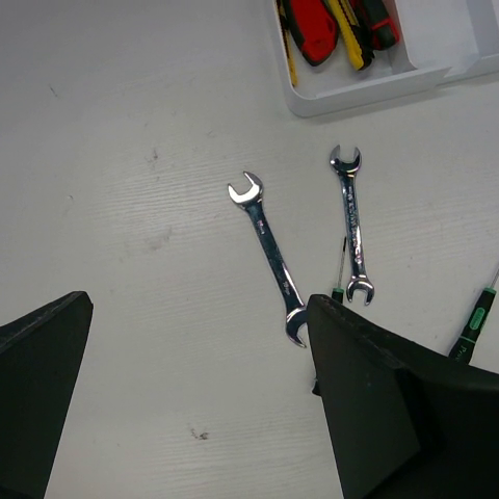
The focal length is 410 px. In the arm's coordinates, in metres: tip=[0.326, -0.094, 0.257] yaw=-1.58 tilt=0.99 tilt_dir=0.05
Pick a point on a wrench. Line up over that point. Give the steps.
Wrench: pixel (250, 202)
Spot straight below the gripper: (229, 299)
Gap right in the image: about 0.019 m
Gap up in the image: about 0.093 m
Image right, in the arm's axes = (cos(yaw), sin(yaw)) = (cos(-1.58), sin(-1.58)) = (-0.009, -1.000)
Image up, in the arm's axes = (-sin(yaw), cos(yaw)) = (1.000, -0.009)
Move = gap right * image right + gap up * image up = 0.019 * (-0.009, -1.000) + 0.093 * (1.000, -0.009) = (0.093, -0.020) m
Goal = tip + move = (0.326, -0.094) + (0.093, -0.020) = (0.419, -0.114) m
Distance to move = sqrt(0.093^2 + (-0.020)^2) = 0.095 m
Lined up already (within 0.02 m)? 0.095 >= 0.02, so no
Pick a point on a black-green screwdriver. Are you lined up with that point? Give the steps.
Black-green screwdriver: pixel (462, 350)
Spot straight below the gripper: (229, 299)
Gap right in the image: about 0.204 m
Gap up in the image: about -0.043 m
Image right, in the arm's axes = (cos(yaw), sin(yaw)) = (cos(-1.58), sin(-1.58)) = (-0.009, -1.000)
Image up, in the arm's axes = (-sin(yaw), cos(yaw)) = (1.000, -0.009)
Move = gap right * image right + gap up * image up = 0.204 * (-0.009, -1.000) + (-0.043) * (1.000, -0.009) = (-0.045, -0.204) m
Goal = tip + move = (0.326, -0.094) + (-0.045, -0.204) = (0.281, -0.298) m
Distance to move = sqrt((-0.045)^2 + (-0.204)^2) = 0.209 m
Lined up (within 0.02 m)? 0.209 >= 0.02, so no
